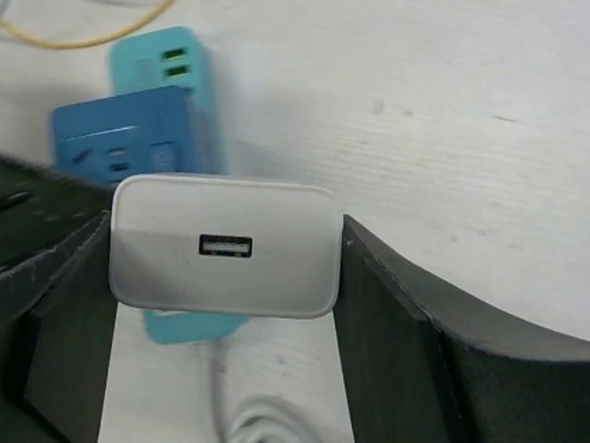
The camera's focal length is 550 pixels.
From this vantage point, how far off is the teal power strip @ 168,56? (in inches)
11.2 in

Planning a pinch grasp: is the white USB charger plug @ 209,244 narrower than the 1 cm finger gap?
no

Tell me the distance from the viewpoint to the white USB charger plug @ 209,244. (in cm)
12.3 cm

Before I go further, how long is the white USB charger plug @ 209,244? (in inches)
2.0 in

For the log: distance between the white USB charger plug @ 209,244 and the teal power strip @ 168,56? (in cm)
18.0 cm

